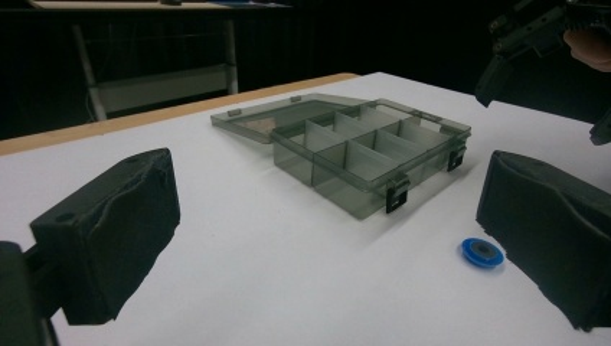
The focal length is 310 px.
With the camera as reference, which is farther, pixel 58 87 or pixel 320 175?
pixel 58 87

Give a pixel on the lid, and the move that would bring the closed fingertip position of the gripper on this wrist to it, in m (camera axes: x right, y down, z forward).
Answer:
[267, 120], offset (-0.060, -0.072, 0.347)

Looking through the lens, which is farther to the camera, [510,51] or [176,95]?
[176,95]

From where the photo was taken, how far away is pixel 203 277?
210mm

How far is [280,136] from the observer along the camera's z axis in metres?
0.317

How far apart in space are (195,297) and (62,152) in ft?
0.906

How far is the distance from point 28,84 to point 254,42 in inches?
41.57

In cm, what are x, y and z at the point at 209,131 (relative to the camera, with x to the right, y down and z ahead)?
(-12.9, -5.5, 41.9)

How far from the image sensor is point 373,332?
0.183m

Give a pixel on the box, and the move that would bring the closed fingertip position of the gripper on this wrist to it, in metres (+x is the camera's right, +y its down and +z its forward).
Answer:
[368, 154], offset (0.055, -0.013, 0.193)

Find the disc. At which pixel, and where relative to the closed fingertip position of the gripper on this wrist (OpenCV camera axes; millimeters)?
[483,253], offset (128, 64, 125)

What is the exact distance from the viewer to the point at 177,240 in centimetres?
24.0

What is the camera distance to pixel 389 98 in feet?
1.958

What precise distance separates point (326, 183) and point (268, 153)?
0.347 ft

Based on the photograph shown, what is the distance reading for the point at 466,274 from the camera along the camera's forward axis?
0.734 feet

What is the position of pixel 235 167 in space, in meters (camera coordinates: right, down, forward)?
(-0.076, -0.006, 0.339)

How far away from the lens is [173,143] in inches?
15.13

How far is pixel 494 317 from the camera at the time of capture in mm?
194

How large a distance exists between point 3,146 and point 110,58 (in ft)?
4.831
